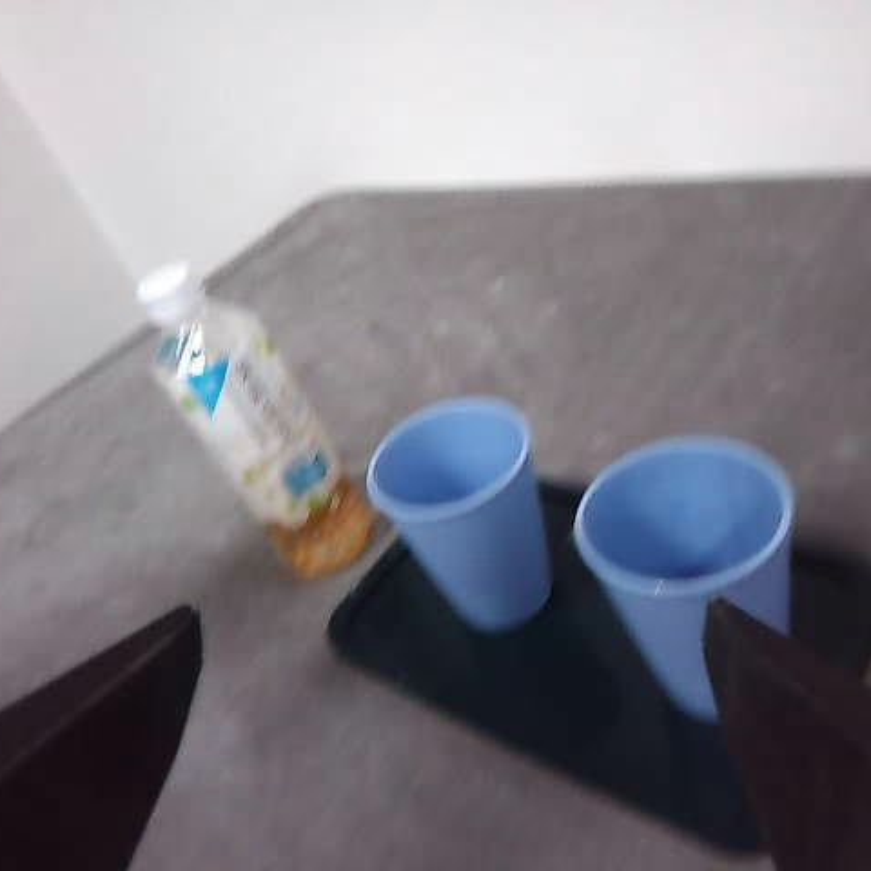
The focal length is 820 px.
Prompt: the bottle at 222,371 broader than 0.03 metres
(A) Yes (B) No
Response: A

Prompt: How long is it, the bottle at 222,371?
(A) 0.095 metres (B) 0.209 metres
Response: B

